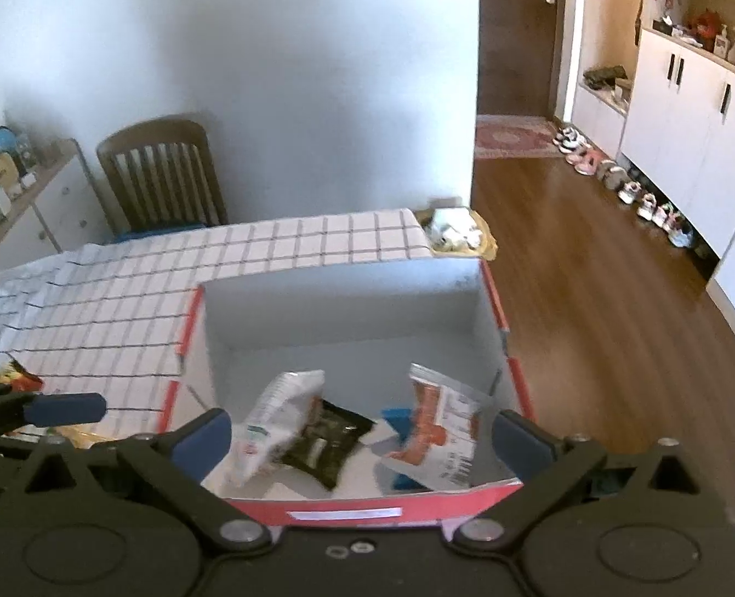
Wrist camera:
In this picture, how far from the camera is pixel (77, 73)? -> about 87.5cm
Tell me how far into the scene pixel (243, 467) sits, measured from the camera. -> about 29.7cm
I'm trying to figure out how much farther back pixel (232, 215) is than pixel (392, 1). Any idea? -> about 46.6cm
